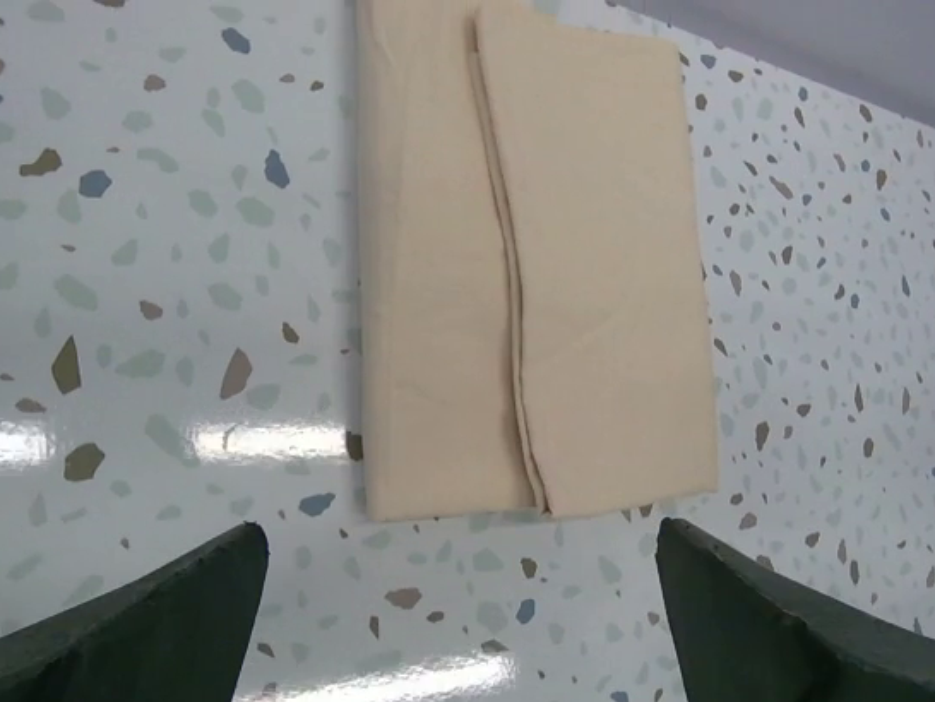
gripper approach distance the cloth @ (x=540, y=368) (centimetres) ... 19.8
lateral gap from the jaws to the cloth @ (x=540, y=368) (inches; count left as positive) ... -1.3
